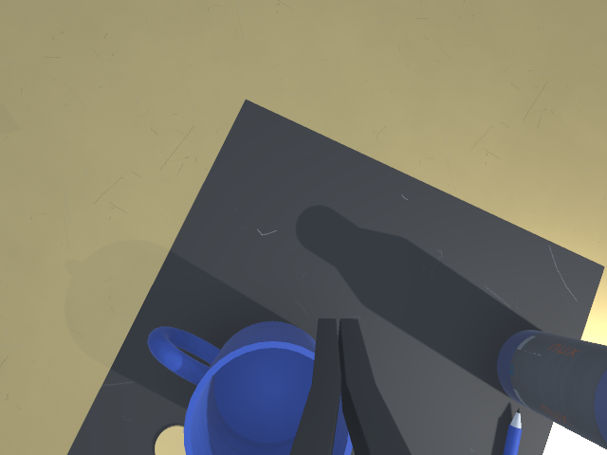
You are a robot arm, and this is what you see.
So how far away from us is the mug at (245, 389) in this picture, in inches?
The mug at (245, 389) appears at a camera distance of 9.9 inches.
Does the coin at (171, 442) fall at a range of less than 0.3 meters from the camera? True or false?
True
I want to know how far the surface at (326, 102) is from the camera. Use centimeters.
The depth of the surface at (326, 102) is 28.3 centimeters.
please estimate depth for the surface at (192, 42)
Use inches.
The range from the camera to the surface at (192, 42) is 11.0 inches.
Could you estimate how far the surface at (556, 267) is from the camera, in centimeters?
Along the camera's viewing axis, the surface at (556, 267) is 28.2 centimeters out.
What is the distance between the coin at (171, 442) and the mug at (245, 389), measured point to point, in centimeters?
Measured in 3D, the distance from the coin at (171, 442) to the mug at (245, 389) is 5.5 centimeters.
